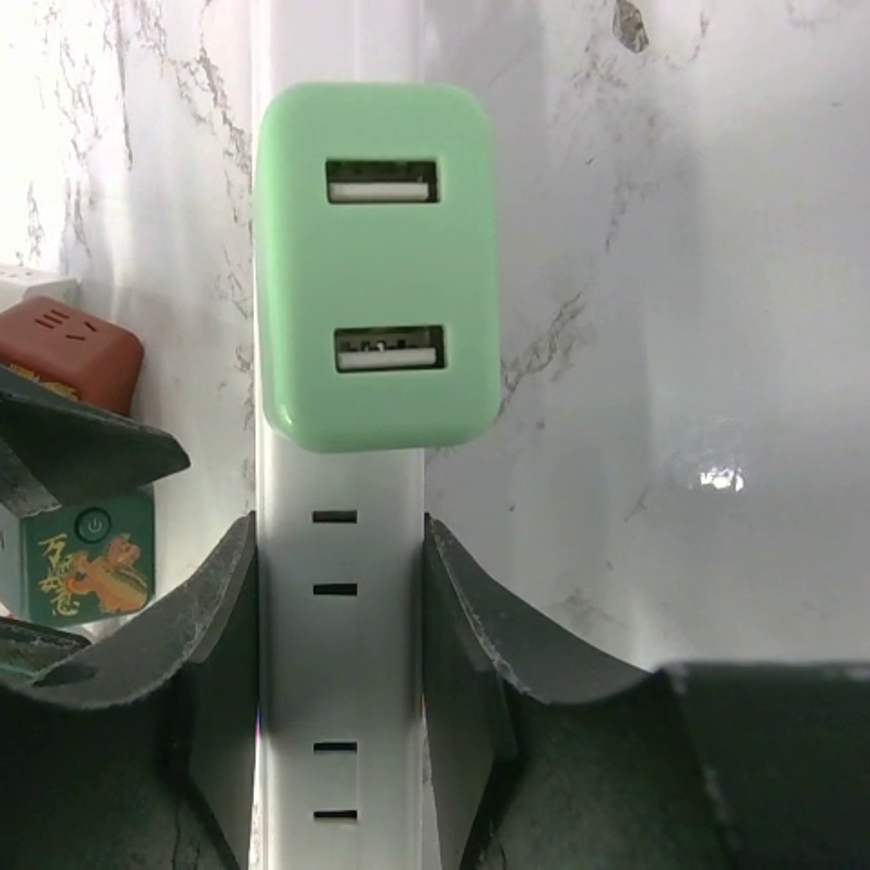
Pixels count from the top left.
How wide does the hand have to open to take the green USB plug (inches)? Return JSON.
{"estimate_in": 1.3}

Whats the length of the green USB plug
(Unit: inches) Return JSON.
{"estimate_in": 2.0}

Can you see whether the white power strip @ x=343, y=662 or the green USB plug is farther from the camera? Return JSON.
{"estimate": "white power strip"}

